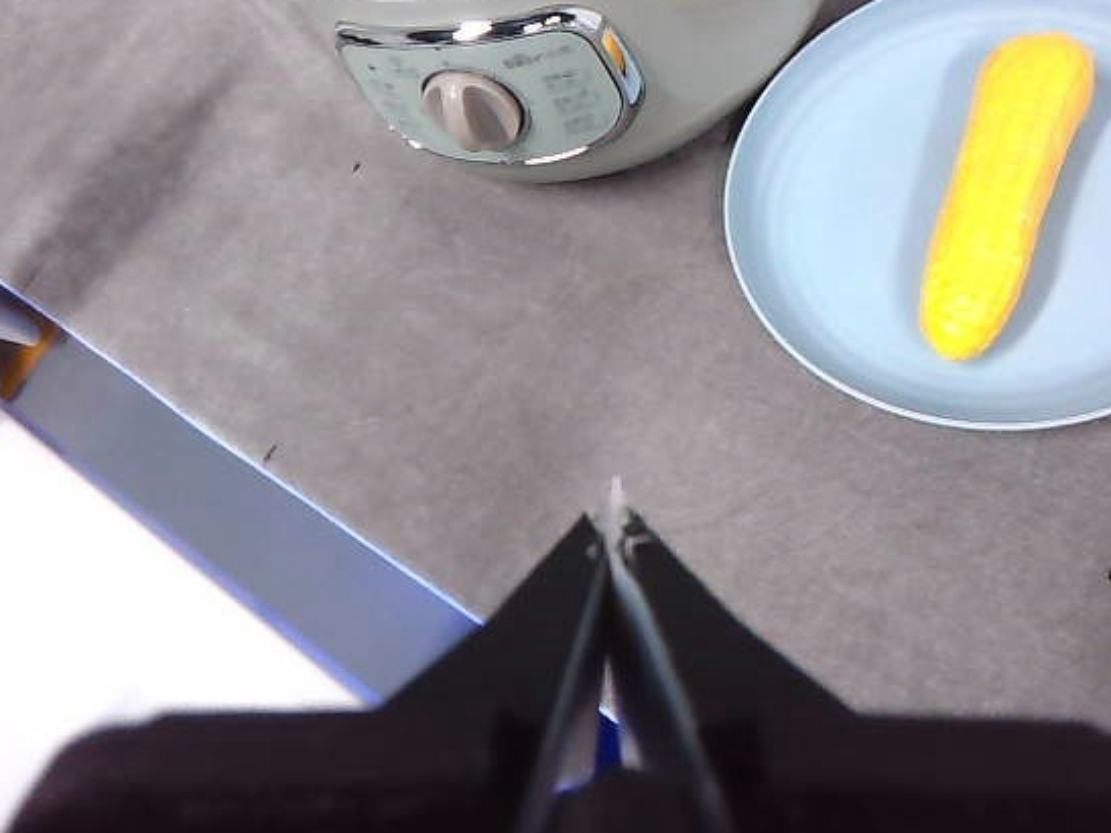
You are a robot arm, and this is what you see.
length the yellow-orange corn please
[centimetres] Number only.
=> 13.0
I'm wondering whether the yellow-orange corn is less wide than 1 centimetre.
=> No
